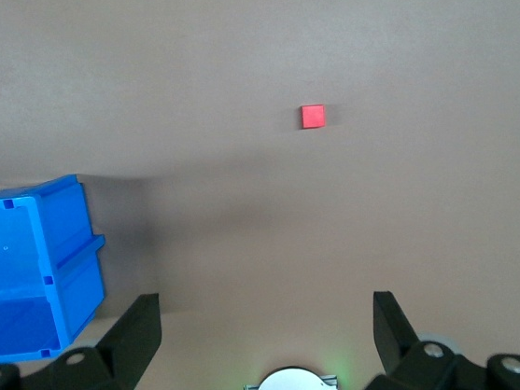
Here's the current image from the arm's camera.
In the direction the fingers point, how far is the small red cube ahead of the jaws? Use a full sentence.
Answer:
In the pointing direction, the distance still to close between the jaws and the small red cube is 43.4 centimeters.
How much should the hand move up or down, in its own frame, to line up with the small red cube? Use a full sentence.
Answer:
Seen from the wrist camera, the small red cube sits off the gripper axis vertically, at 9.6 centimeters up.
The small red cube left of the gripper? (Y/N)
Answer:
N
